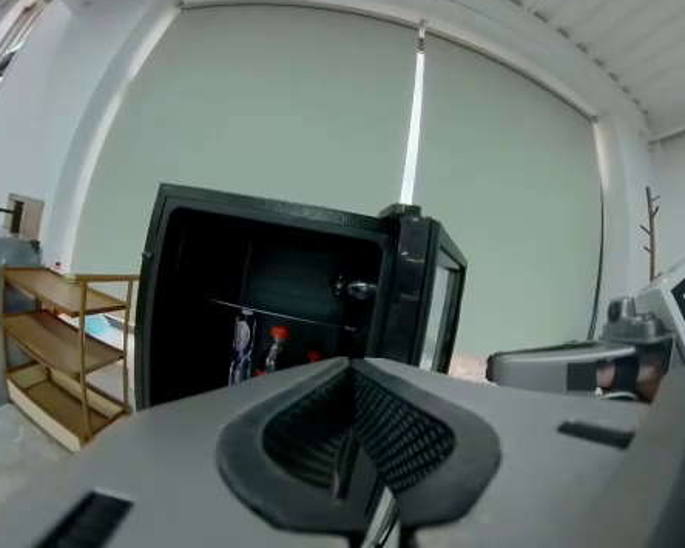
Tell me if pixel (355, 221) is nearer to the camera than 50 cm.
A: Yes B: No
Answer: A
What's the distance from my viewpoint to pixel (141, 297)?
A: 50 cm B: 29 cm C: 17 cm
Answer: B
How far apart are pixel (355, 221) and pixel (141, 297) in real space, point to point?
A: 34 cm B: 19 cm C: 10 cm
Answer: A
Can you tell how far pixel (509, 258) is from the camera?
A: 56 cm B: 113 cm
Answer: B
Tell me how far it is between pixel (383, 119) and pixel (350, 169).
A: 19 cm B: 34 cm
Answer: B
Estimate depth: pixel (313, 138).
A: 201 cm B: 51 cm C: 101 cm D: 400 cm
Answer: C
